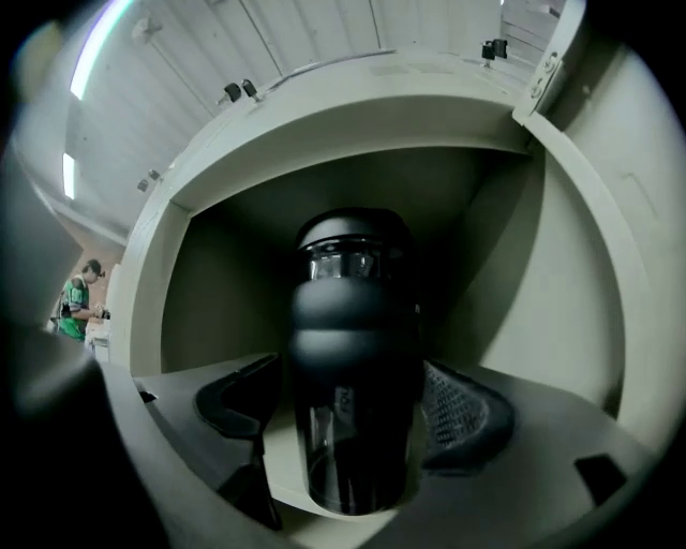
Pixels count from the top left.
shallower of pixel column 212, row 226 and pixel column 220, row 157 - pixel column 220, row 157
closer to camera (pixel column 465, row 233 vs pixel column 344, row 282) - pixel column 344, row 282
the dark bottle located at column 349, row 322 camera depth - 8.4cm
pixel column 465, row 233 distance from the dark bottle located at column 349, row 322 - 16.5cm
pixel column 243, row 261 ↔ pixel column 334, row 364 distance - 14.5cm
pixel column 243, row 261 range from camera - 15.9cm
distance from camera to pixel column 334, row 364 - 8.2cm
